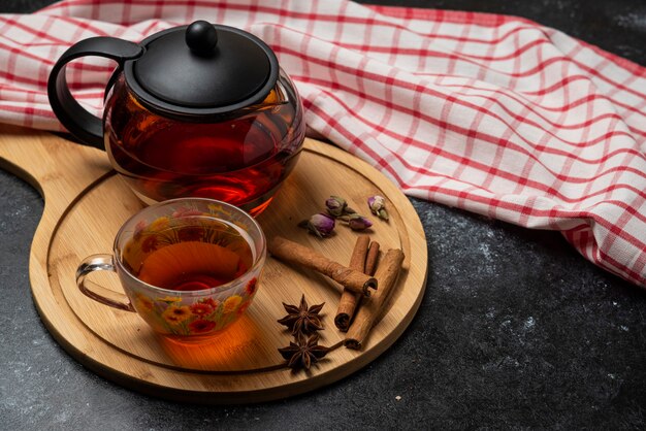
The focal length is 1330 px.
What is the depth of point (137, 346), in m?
0.853
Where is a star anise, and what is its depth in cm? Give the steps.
Pixel: (303, 352)
Edges: (283, 357), (328, 347)
Size in the image = sqrt((328 - 283)^2 + (357 - 347)^2) = 46 px
True size ≈ 3.0 cm
Distance from the camera = focal length * true size / size in the image = 1330 * 3.0 / 46 = 86.7 cm
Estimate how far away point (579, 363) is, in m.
0.895
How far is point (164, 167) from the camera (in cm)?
89.3
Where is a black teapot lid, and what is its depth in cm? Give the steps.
Pixel: (202, 70)
Edges: (126, 74), (277, 66)
Size in the image = sqrt((277 - 126)^2 + (74 - 66)^2) = 151 px
True size ≈ 9.8 cm
Distance from the camera = focal length * true size / size in the image = 1330 * 9.8 / 151 = 86.3 cm
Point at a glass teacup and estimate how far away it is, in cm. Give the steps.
Pixel: (184, 266)
Edges: (76, 283), (264, 254)
Size in the image = sqrt((264 - 76)^2 + (283 - 254)^2) = 190 px
True size ≈ 12.2 cm
Distance from the camera = focal length * true size / size in the image = 1330 * 12.2 / 190 = 85.4 cm
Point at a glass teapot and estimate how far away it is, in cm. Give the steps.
Pixel: (190, 113)
Edges: (50, 80), (301, 140)
Size in the image = sqrt((301 - 50)^2 + (140 - 80)^2) = 258 px
True size ≈ 17.4 cm
Distance from the camera = focal length * true size / size in the image = 1330 * 17.4 / 258 = 89.7 cm
